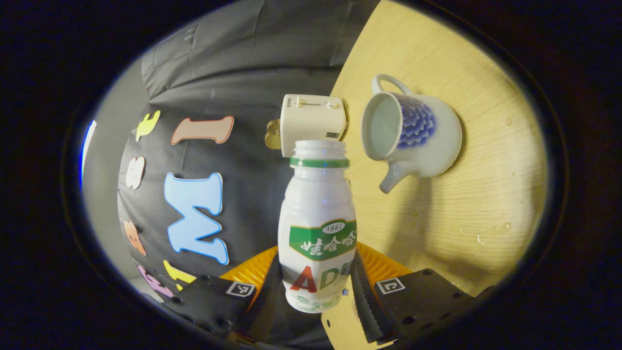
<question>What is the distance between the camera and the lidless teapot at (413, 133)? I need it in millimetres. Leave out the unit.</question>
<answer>85</answer>
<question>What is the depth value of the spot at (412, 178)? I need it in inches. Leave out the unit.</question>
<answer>6.2</answer>
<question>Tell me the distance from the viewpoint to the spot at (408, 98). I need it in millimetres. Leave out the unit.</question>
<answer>86</answer>
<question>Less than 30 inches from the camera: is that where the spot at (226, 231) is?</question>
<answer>Yes</answer>
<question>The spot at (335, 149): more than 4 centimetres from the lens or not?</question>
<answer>Yes</answer>
